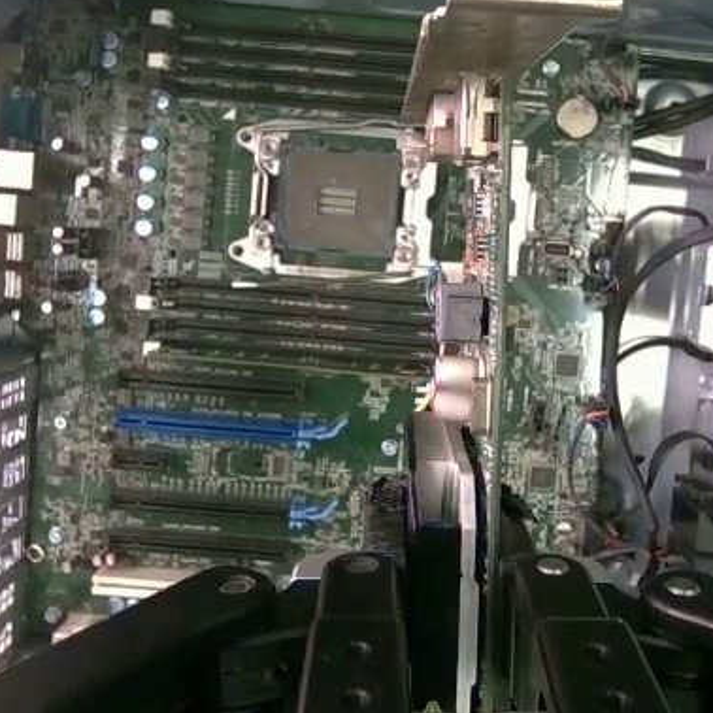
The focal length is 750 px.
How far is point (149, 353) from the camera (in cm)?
35.2
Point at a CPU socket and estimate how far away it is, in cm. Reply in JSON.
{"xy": [342, 191], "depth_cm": 36.6}
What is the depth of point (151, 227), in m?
0.360
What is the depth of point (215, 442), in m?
0.373
